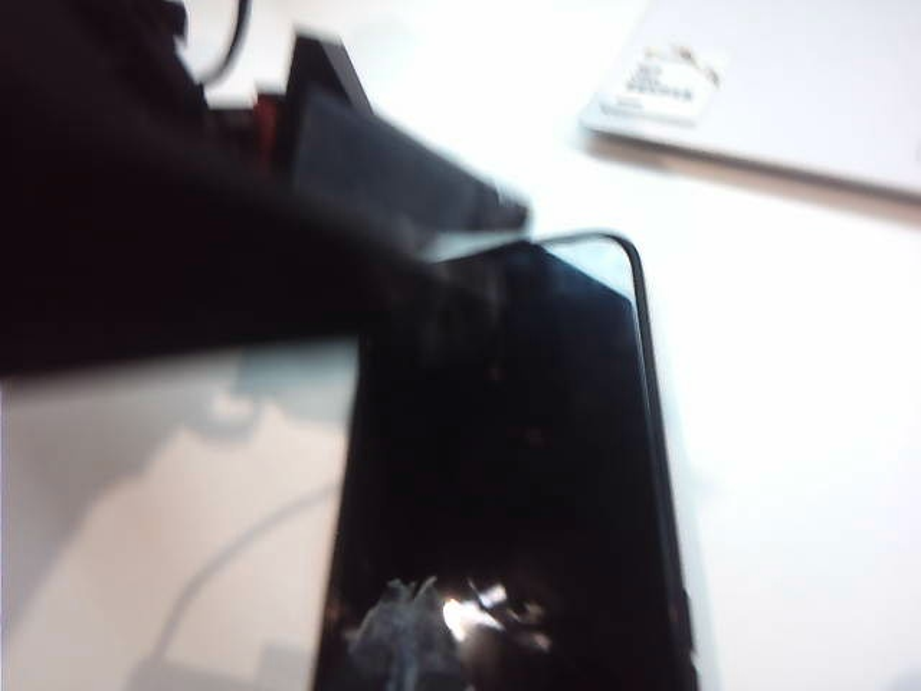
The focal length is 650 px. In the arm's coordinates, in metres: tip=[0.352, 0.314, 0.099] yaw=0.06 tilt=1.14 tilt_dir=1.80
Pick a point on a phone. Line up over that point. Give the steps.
Phone: at (507, 553)
Spot straight below the gripper: (512, 647)
Error right in the picture ≈ -0.001 m
Error up in the picture ≈ 0.019 m
Picture right, in the arm's axes = (cos(yaw), sin(yaw)) = (cos(0.06), sin(0.06)) = (0.998, 0.060)
Picture up, in the arm's axes = (-sin(yaw), cos(yaw)) = (-0.060, 0.998)
Move = error right × picture right + error up × picture up = -0.001 × (0.998, 0.060) + 0.019 × (-0.060, 0.998) = (-0.002, 0.019) m
Goal = tip + move = (0.352, 0.314) + (-0.002, 0.019) = (0.350, 0.333) m
Length of the move = √((-0.002)² + 0.019²) = 0.019 m
Lined up to begin with (within 0.02 m)? 0.019 < 0.02, so yes
